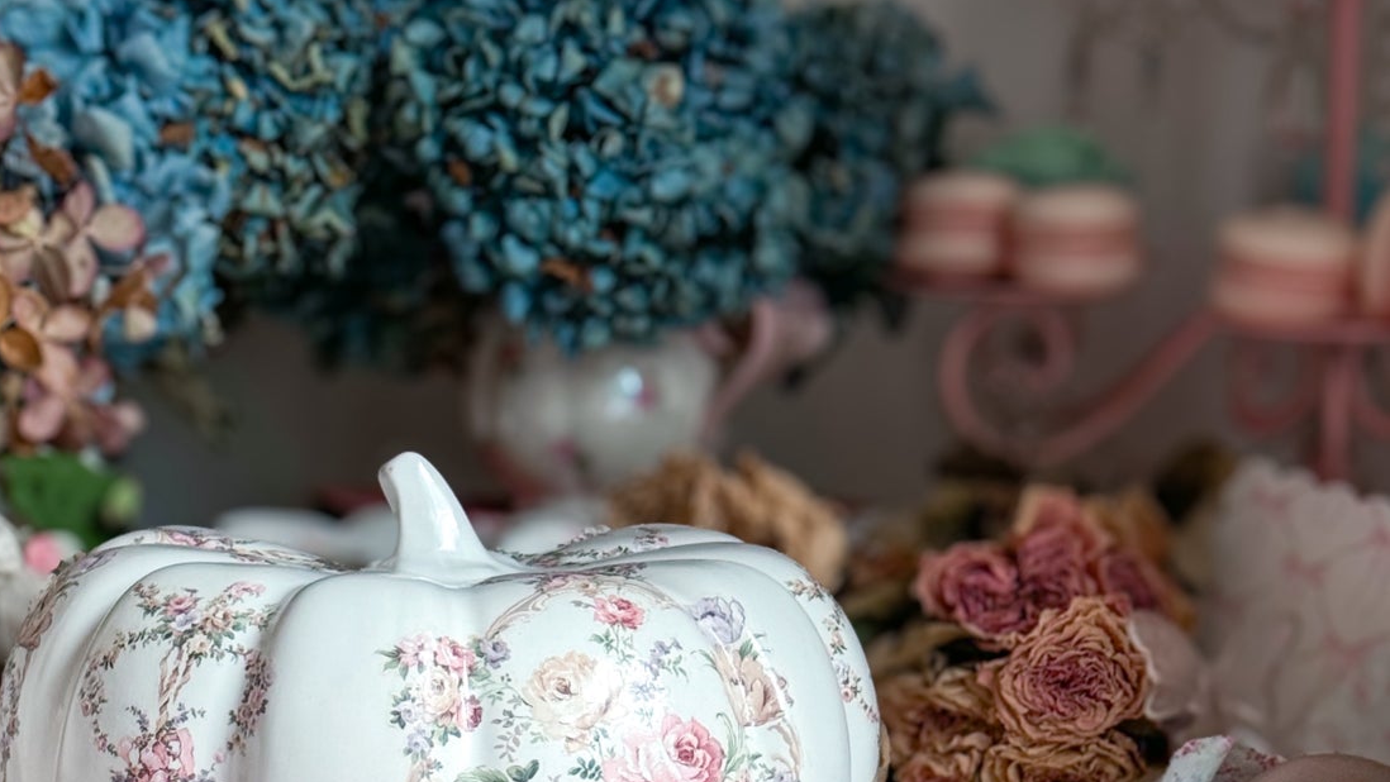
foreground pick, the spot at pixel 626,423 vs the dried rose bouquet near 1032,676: the dried rose bouquet near 1032,676
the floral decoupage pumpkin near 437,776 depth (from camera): 97.7 centimeters
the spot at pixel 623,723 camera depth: 98.3 centimeters
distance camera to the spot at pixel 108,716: 100.3 centimeters
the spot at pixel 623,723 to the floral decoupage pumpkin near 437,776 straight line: 4.8 centimeters
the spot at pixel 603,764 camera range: 98.1 centimeters
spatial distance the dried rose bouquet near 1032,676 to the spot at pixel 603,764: 19.2 centimeters
